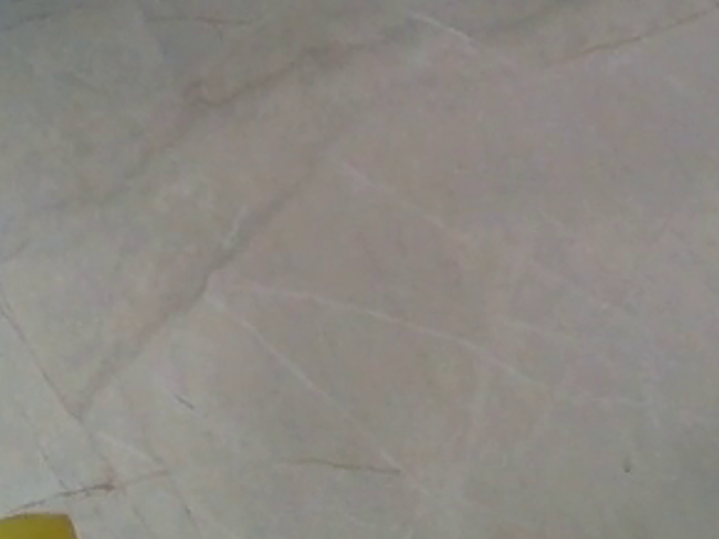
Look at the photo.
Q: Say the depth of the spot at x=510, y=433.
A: 17.3cm
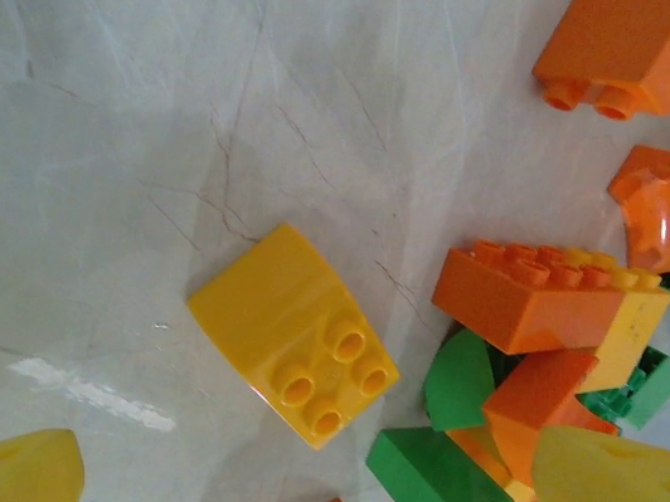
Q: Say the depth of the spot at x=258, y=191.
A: 11.5cm
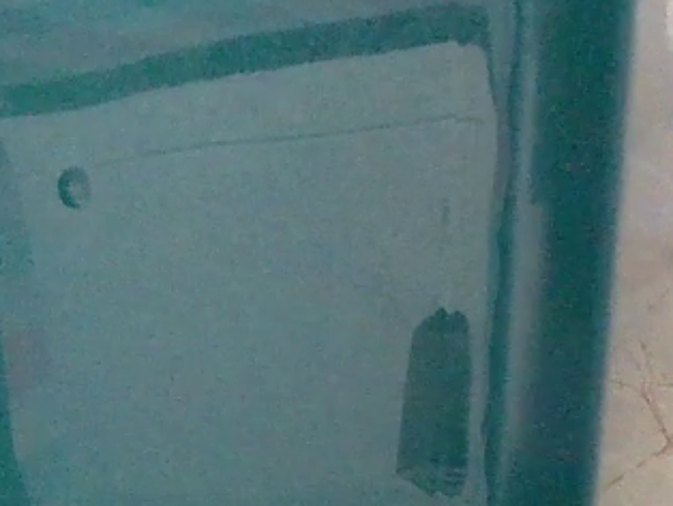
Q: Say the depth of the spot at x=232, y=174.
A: 13.1cm
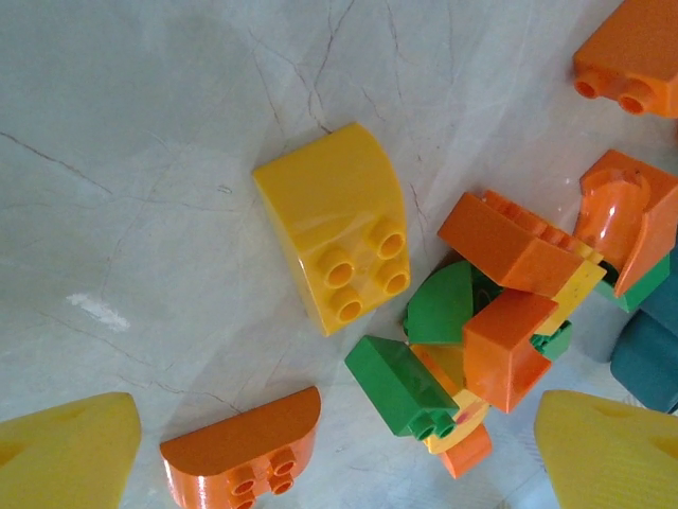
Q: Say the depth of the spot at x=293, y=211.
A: 10.0cm
